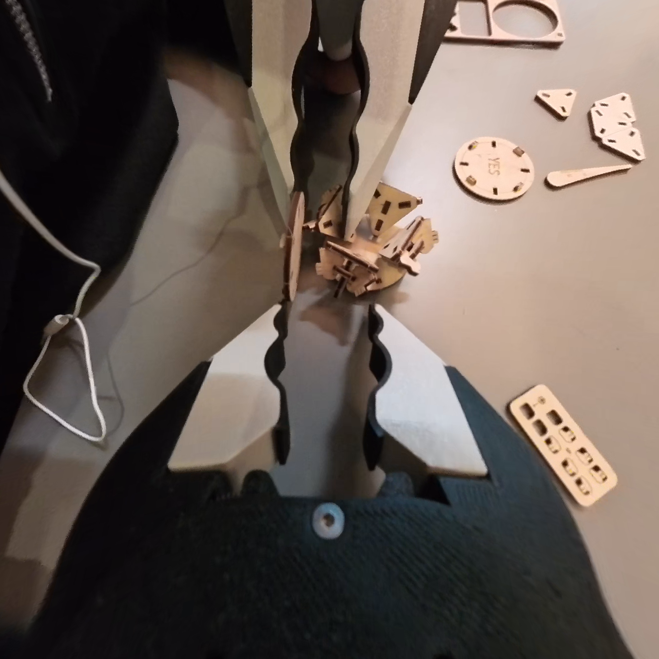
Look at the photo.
Prompt: Give me the range from the camera to pixel (616, 573).
Response: 12.4 cm.

Prompt: Give me the range from the camera to pixel (628, 80).
Response: 21.5 cm.

Prompt: Which is nearer to the camera, would you say: pixel (175, 304) or pixel (223, 602)?
Response: Pixel (223, 602).

Prompt: Please tell me whether pixel (92, 220) or pixel (0, 178) is farther from the camera.
Response: Pixel (92, 220).

